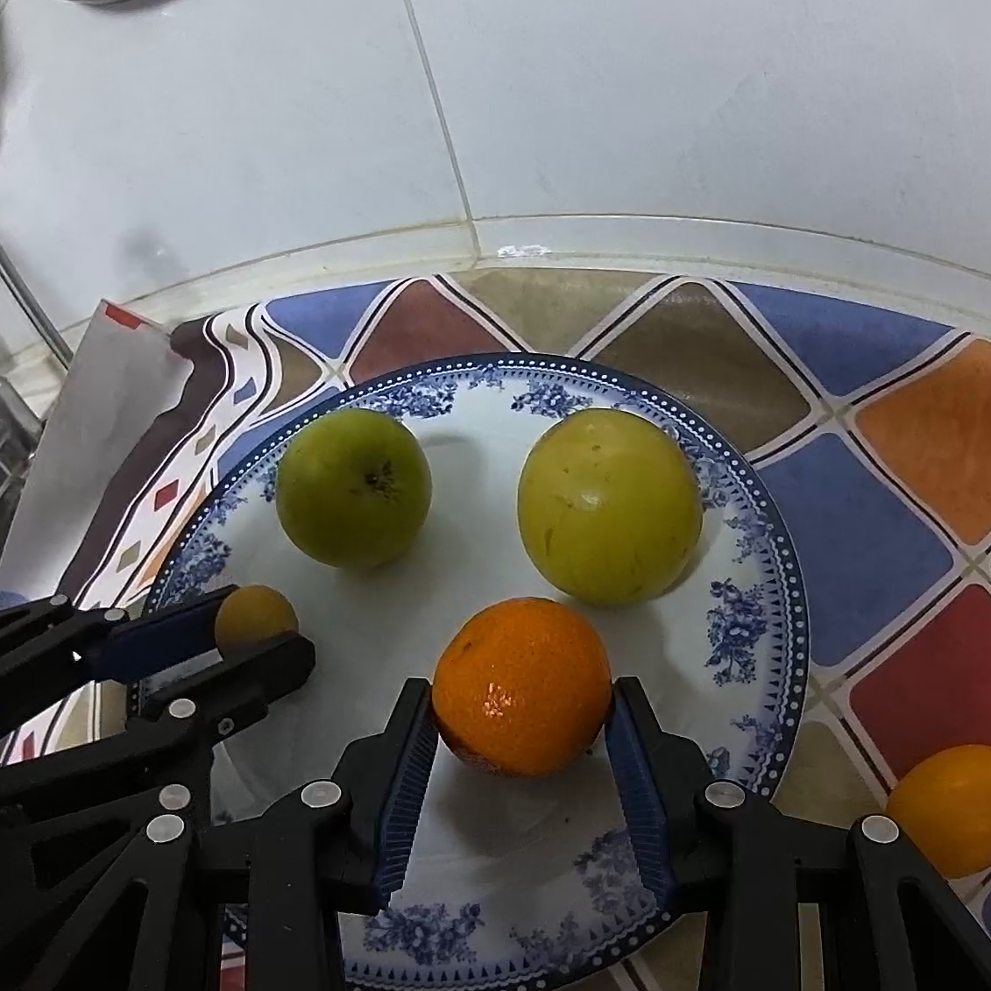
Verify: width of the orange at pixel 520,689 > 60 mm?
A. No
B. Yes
A
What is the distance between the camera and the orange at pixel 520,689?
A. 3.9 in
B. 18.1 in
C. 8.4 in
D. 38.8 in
A
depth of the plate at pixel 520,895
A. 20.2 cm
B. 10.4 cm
B
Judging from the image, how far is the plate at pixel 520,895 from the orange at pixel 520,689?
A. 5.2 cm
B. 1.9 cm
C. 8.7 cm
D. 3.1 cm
A
